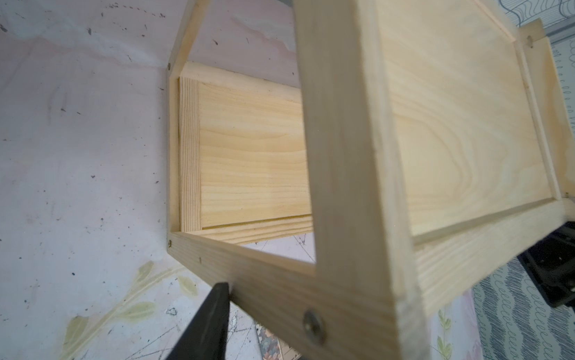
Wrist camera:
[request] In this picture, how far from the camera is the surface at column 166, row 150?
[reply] around 23 cm
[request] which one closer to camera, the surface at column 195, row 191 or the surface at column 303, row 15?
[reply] the surface at column 303, row 15
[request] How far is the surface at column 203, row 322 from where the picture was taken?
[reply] around 7 cm
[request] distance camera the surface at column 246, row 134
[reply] around 28 cm
